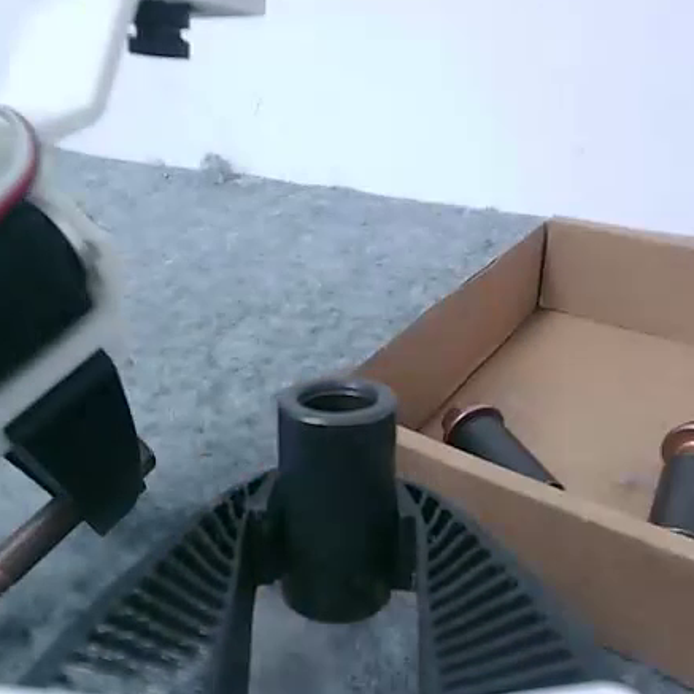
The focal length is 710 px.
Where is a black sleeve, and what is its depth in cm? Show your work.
Location: (335, 481)
Edges: (332, 378), (332, 623)
Span in pixels = 623 - 378 = 245 px
True span ~ 3.9 cm
Depth = focal length * true span / span in pixels = 710 * 3.9 / 245 = 11.3 cm
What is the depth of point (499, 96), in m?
0.41
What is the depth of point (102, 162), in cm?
56.6
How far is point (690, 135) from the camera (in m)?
0.37
